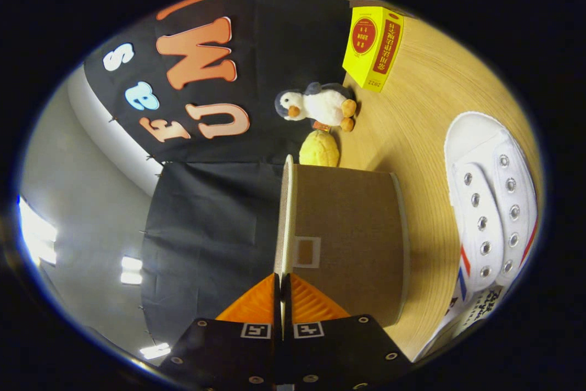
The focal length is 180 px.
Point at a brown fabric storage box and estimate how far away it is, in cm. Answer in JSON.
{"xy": [346, 231], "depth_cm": 19.0}
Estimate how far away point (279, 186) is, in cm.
111.4
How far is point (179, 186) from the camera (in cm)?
121.4
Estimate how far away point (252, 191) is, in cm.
114.9
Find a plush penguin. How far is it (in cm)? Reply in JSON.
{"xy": [317, 105], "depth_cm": 38.3}
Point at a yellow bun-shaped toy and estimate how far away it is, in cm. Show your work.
Location: (319, 149)
Endpoints: (301, 145), (339, 148)
Apparent size = sqrt((339 - 301)^2 + (148 - 145)^2) = 38 px
True size ≈ 11.3 cm
Distance from the camera = focal length * true size / apparent size = 180 * 11.3 / 38 = 53.5 cm
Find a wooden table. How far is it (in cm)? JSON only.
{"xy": [418, 138], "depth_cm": 17.3}
